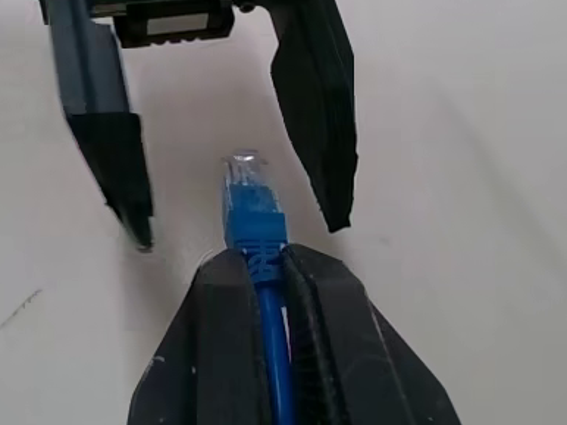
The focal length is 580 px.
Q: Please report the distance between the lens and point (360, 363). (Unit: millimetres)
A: 67
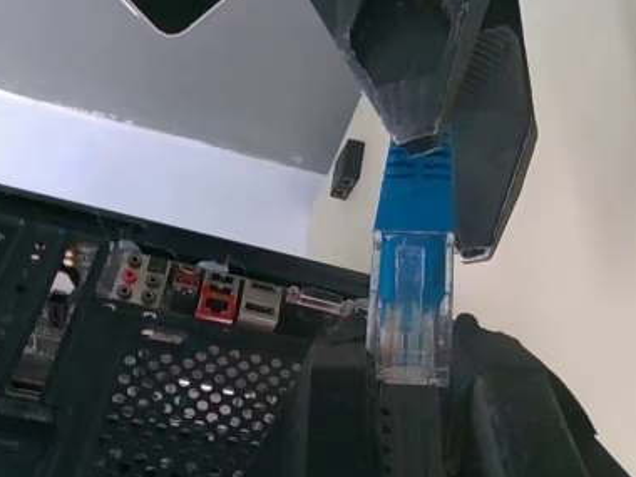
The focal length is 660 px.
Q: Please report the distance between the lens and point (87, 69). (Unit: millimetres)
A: 827
